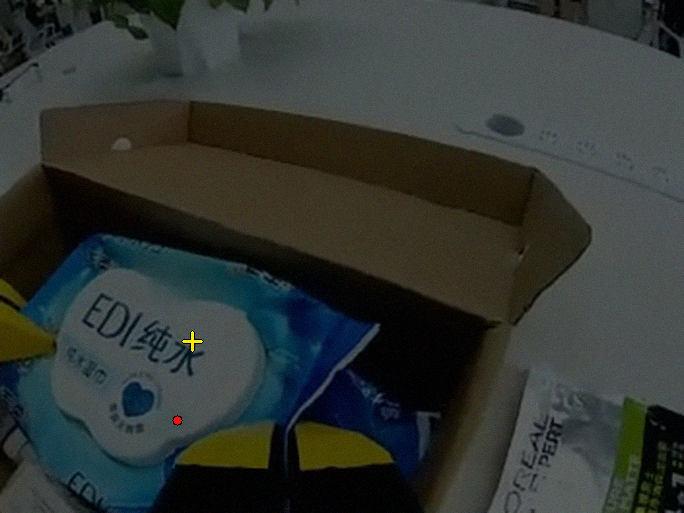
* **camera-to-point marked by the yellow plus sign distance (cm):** 14.4
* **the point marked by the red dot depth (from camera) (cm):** 12.5
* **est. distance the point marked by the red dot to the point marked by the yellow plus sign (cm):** 3.2
